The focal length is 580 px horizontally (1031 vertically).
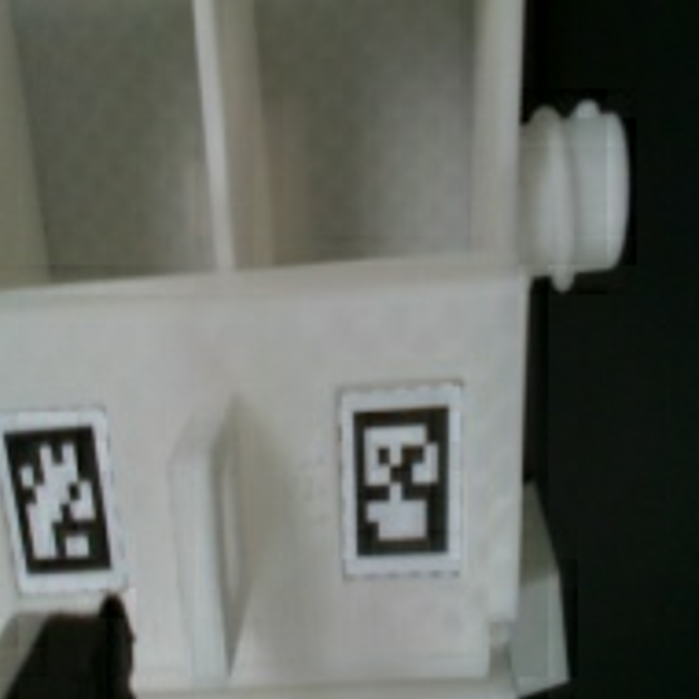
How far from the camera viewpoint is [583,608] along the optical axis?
18.0 centimetres

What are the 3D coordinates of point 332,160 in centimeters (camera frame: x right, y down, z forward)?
(-0.4, -2.8, 15.2)

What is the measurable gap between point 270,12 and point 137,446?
68 mm

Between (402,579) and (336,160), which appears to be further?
(336,160)

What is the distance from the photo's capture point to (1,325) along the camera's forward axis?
4.35 inches

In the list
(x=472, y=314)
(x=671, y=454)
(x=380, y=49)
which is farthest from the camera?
(x=671, y=454)

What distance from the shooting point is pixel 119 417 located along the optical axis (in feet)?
0.370

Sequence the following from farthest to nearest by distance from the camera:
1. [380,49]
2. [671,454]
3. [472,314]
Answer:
[671,454] → [380,49] → [472,314]

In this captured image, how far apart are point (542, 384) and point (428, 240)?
0.138ft

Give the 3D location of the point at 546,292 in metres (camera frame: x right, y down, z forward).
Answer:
(0.055, -0.009, 0.159)

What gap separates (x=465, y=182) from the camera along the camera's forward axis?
151 mm

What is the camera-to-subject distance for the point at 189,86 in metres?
0.149

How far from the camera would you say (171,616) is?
122 mm

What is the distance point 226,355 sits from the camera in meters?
0.110

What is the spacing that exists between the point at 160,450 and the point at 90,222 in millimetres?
61

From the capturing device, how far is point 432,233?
154 mm

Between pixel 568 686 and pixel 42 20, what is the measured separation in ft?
0.608

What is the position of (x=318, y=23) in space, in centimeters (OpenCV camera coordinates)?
(-0.8, -4.5, 14.5)

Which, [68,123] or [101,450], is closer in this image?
[101,450]

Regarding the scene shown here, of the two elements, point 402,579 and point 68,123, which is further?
point 68,123

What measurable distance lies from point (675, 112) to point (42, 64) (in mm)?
160

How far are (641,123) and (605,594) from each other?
82mm

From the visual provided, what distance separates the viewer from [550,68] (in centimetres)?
14.6
